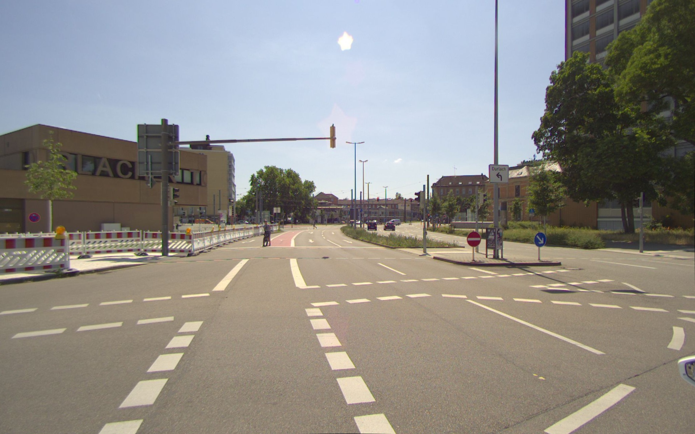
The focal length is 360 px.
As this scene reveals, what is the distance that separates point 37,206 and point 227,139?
15512 millimetres

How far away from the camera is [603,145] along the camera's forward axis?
88.7 feet

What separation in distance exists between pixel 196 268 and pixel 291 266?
280 centimetres

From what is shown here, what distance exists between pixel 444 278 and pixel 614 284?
427 cm

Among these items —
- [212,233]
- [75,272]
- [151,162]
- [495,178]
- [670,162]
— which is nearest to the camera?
[75,272]

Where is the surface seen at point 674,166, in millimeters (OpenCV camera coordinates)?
(22379, -3500, 24595)

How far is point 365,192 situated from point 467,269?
6104 centimetres

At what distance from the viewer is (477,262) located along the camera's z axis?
1347cm

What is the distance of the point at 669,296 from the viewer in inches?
308

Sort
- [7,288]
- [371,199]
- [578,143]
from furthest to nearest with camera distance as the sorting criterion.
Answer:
[371,199], [578,143], [7,288]

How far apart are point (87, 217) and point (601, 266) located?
3061cm

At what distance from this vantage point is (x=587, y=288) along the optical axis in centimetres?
843

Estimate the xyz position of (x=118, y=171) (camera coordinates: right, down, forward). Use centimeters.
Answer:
(-1772, -355, 2733)

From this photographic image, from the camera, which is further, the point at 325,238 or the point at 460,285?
the point at 325,238

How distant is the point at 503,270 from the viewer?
37.5ft

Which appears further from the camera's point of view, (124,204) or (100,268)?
(124,204)

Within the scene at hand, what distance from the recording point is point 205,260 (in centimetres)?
1301

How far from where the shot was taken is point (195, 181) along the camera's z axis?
3335cm

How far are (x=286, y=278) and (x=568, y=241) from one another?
24467 mm

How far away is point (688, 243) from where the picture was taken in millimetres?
23158

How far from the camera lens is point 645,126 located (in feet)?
86.4

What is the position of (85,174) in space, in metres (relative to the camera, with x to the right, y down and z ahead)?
(-18.79, -3.11, 25.35)

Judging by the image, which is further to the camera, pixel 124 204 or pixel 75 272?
pixel 124 204
